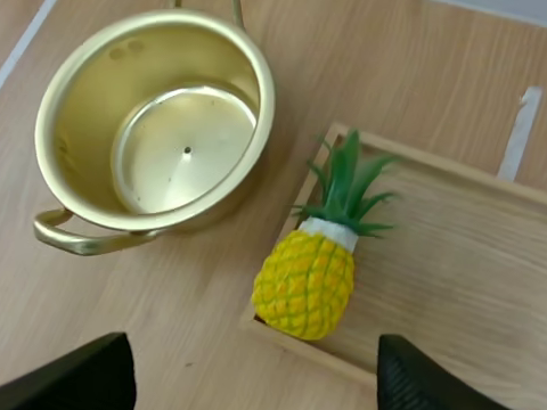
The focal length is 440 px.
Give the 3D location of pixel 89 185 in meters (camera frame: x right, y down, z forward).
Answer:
(-0.132, -0.014, 0.327)

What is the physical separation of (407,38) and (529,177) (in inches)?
5.91

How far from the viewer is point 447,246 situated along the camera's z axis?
294 millimetres

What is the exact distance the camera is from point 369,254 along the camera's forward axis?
0.994 feet

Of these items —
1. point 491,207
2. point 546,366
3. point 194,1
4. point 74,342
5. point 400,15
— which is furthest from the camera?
point 194,1

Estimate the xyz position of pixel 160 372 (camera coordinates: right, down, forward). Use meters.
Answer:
(-0.081, 0.120, 0.313)

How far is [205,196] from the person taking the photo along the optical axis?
273 millimetres

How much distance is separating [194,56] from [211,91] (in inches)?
1.40

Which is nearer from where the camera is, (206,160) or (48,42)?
(206,160)

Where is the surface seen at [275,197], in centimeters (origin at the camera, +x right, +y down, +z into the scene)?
(0.2, -0.5, 34.1)

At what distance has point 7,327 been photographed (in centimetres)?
34.7

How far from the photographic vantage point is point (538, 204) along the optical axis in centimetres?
28.0

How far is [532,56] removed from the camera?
1.105 feet

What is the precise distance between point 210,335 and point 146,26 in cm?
22.5

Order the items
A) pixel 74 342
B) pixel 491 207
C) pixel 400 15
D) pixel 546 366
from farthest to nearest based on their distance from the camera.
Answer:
pixel 400 15, pixel 74 342, pixel 491 207, pixel 546 366

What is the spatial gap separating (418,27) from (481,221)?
0.573 ft

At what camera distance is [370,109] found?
350mm

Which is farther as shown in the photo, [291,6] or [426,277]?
[291,6]

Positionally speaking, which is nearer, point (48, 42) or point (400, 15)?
point (400, 15)

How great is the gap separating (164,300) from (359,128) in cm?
19.8

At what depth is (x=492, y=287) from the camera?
27.9 centimetres

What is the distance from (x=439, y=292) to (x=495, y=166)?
10.5cm

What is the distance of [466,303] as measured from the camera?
0.917ft
